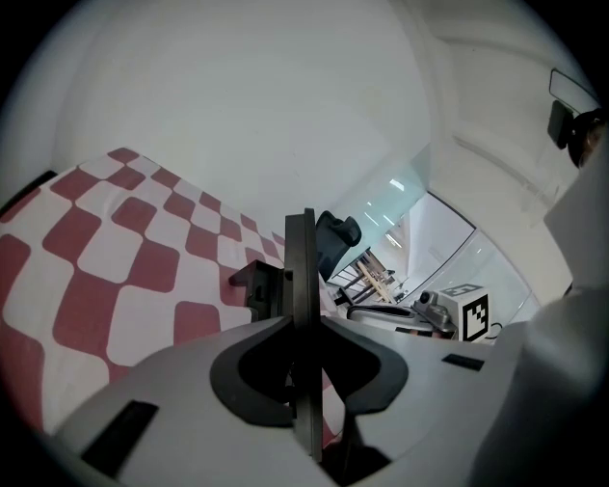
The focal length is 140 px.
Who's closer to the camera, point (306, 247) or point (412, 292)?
Point (306, 247).
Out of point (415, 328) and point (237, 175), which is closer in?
Point (415, 328).
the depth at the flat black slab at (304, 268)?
10.3 cm.
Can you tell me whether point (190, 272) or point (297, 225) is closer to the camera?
Point (297, 225).
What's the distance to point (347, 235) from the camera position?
114.2 cm.
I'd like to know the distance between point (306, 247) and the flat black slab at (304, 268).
1.6 cm.
